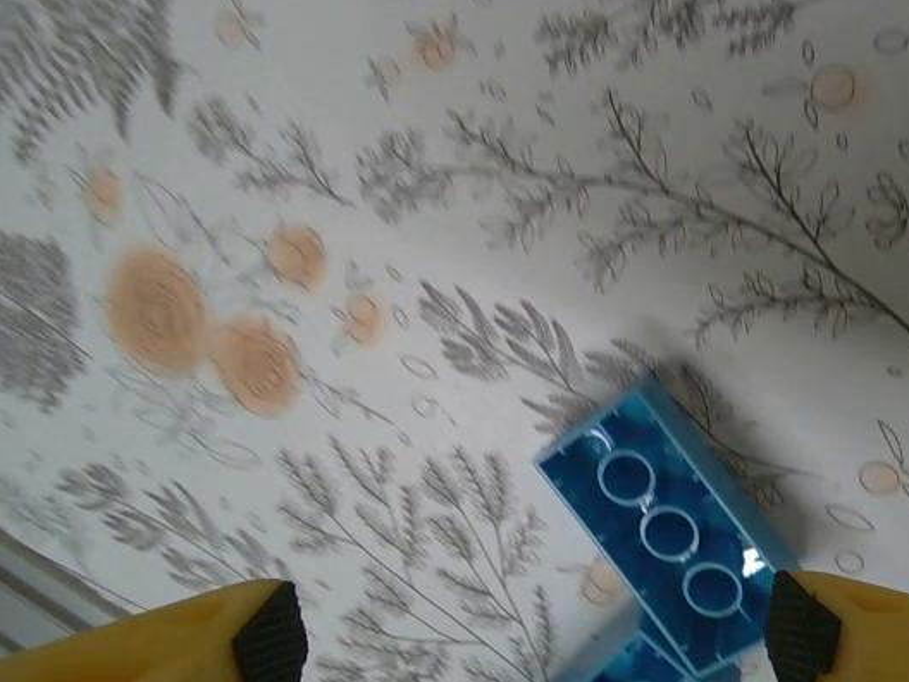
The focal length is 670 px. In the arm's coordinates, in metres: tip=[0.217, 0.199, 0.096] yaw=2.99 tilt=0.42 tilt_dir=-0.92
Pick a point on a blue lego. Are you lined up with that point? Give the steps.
Blue lego: pixel (637, 476)
Spot straight below the gripper: (618, 465)
Error right in the image ~ 0.005 m
Error up in the image ~ -0.003 m
Image right, in the arm's axes = (cos(yaw), sin(yaw)) = (cos(2.99), sin(2.99)) = (-0.989, 0.151)
Image up, in the arm's axes = (-sin(yaw), cos(yaw)) = (-0.151, -0.989)
Move = error right * image right + error up * image up = 0.005 * (-0.989, 0.151) + (-0.003) * (-0.151, -0.989) = (-0.004, 0.004) m
Goal = tip + move = (0.217, 0.199) + (-0.004, 0.004) = (0.213, 0.203) m
Length of the move = sqrt((-0.004)**2 + 0.004**2) = 0.006 m
Lined up (within 0.02 m)? 0.006 < 0.02, so yes
